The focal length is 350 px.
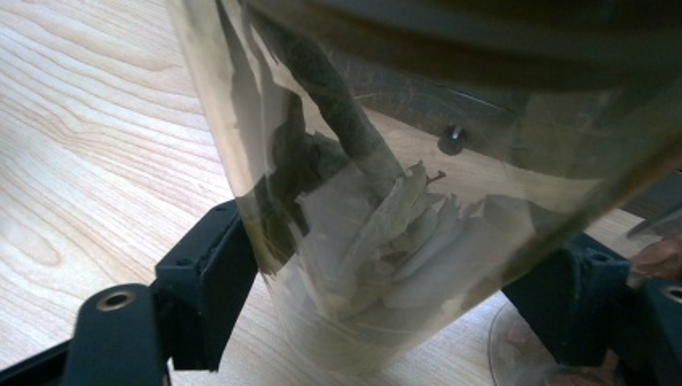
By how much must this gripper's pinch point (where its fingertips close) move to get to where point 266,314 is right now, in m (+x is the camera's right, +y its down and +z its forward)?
(-0.041, 0.043, 0.037)

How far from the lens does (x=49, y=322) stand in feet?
0.465

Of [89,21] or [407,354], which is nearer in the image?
[407,354]

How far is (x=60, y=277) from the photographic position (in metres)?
0.152

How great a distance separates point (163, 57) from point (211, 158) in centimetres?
9.8

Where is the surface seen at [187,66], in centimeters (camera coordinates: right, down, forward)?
(-10.2, -8.5, 23.2)

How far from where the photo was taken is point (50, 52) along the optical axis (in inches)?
9.07

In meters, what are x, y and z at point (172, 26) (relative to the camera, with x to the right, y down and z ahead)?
(-0.122, -0.123, 0.254)

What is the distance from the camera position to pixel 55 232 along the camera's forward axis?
0.163 meters

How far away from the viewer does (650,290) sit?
0.205ft

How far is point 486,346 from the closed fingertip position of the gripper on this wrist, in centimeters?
8.7

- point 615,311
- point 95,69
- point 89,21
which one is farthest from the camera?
point 89,21

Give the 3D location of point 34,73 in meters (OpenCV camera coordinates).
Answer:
(-0.192, -0.076, 0.219)

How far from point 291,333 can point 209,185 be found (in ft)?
0.305

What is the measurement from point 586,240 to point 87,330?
0.312 ft

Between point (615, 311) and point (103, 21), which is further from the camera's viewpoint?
point (103, 21)

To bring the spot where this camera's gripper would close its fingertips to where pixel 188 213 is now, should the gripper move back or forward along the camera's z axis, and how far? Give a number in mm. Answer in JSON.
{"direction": "forward", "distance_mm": 61}

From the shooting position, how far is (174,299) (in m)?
0.066

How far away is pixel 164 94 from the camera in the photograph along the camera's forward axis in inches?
8.54

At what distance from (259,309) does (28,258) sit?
108 millimetres

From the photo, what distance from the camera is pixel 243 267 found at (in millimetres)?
87

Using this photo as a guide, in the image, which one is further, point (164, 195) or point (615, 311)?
point (164, 195)

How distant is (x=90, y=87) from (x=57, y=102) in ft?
0.065

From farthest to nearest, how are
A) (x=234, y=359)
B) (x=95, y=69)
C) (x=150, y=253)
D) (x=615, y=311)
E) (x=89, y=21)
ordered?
(x=89, y=21)
(x=95, y=69)
(x=150, y=253)
(x=234, y=359)
(x=615, y=311)

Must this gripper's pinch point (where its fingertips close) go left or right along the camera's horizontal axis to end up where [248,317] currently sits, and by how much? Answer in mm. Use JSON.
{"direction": "left", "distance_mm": 48}

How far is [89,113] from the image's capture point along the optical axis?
0.670ft
